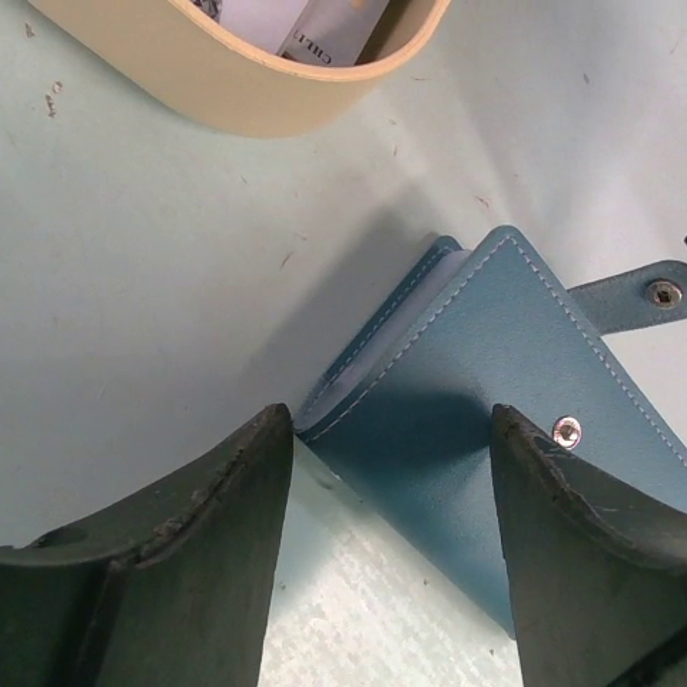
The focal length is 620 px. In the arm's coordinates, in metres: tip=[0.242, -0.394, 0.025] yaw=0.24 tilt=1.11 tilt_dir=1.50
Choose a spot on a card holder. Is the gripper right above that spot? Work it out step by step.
Card holder: at (478, 339)
Spot straight below the gripper: (388, 418)
Gap right in the picture ≈ 0.018 m
Gap up in the picture ≈ 0.019 m
Picture right, in the arm's axes = (cos(yaw), sin(yaw)) = (cos(0.24), sin(0.24)) = (0.971, 0.238)
Picture up, in the arm's axes = (-sin(yaw), cos(yaw)) = (-0.238, 0.971)
Move = gap right × picture right + gap up × picture up = 0.018 × (0.971, 0.238) + 0.019 × (-0.238, 0.971) = (0.013, 0.023) m
Goal = tip + move = (0.242, -0.394) + (0.013, 0.023) = (0.255, -0.371) m
Distance to move = √(0.013² + 0.023²) = 0.026 m
Lined up (within 0.02 m)? 0.026 ≥ 0.02, so no
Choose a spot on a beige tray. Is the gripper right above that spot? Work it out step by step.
Beige tray: at (246, 92)
Spot straight below the gripper: (388, 418)
Gap right in the picture ≈ -0.043 m
Gap up in the picture ≈ 0.064 m
Picture right, in the arm's axes = (cos(yaw), sin(yaw)) = (cos(0.24), sin(0.24)) = (0.971, 0.238)
Picture up, in the arm's axes = (-sin(yaw), cos(yaw)) = (-0.238, 0.971)
Move = gap right × picture right + gap up × picture up = -0.043 × (0.971, 0.238) + 0.064 × (-0.238, 0.971) = (-0.057, 0.052) m
Goal = tip + move = (0.242, -0.394) + (-0.057, 0.052) = (0.185, -0.342) m
Distance to move = √((-0.057)² + 0.052²) = 0.077 m
Lined up (within 0.02 m)? 0.077 ≥ 0.02, so no
